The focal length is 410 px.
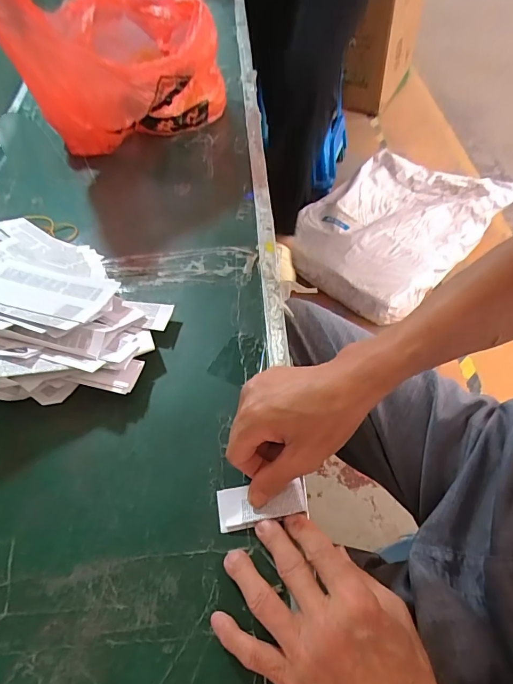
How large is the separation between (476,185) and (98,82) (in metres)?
1.458

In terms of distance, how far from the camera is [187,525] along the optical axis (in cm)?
31.6

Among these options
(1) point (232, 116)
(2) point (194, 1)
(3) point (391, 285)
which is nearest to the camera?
(2) point (194, 1)

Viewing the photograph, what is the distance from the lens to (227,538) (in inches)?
12.04

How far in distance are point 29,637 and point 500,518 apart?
0.402 m

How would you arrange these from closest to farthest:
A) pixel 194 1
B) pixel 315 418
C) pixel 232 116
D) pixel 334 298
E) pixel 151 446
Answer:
pixel 315 418, pixel 151 446, pixel 194 1, pixel 232 116, pixel 334 298

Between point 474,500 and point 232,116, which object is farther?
point 232,116

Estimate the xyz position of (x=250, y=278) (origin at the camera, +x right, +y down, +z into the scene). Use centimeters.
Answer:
(-0.5, -6.7, 49.3)

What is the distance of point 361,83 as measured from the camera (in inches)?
87.58

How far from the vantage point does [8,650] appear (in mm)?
267

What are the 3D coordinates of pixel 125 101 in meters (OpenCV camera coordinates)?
(-0.159, -0.284, 0.572)

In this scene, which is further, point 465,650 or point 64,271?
point 64,271

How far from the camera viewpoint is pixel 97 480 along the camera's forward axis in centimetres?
34.9

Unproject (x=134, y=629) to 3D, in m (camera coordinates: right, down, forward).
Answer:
(-0.088, 0.207, 0.269)

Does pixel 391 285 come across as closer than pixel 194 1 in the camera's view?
No

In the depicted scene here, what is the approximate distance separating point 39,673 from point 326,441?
0.257 m

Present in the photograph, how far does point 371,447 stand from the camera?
1.505 feet

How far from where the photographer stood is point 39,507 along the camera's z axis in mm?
337

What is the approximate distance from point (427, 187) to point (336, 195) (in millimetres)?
396

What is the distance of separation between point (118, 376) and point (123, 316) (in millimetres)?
80

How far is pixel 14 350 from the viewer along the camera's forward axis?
0.396m

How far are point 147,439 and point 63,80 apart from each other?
0.444 meters

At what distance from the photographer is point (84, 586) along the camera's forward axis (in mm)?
291
